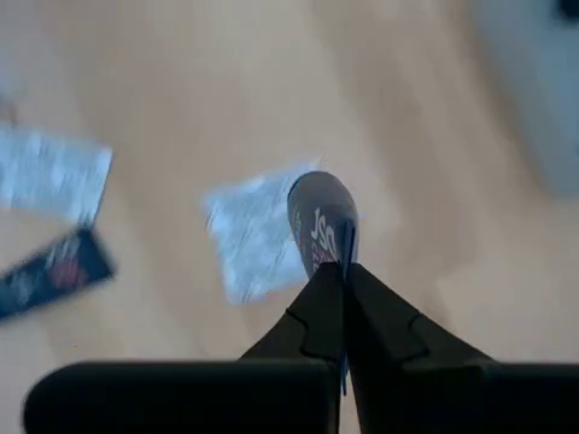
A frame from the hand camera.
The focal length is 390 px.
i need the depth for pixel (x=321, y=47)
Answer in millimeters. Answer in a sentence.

The camera is separated from pixel (x=321, y=47) by 299 millimeters.

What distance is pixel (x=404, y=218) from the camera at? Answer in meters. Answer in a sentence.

From the lens, pixel (x=404, y=218) is about 0.294 meters away.

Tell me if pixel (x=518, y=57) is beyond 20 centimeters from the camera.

yes

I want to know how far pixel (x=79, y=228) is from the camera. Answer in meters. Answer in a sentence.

In this image, the depth of pixel (x=79, y=228) is roughly 0.300 meters.

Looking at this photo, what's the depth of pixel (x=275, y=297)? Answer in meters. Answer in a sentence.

The estimated depth of pixel (x=275, y=297) from the camera is 0.296 meters.

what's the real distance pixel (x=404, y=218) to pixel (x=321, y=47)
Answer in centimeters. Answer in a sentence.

The 3D distance between pixel (x=404, y=218) and pixel (x=321, y=47) comes to 14.6 centimeters.

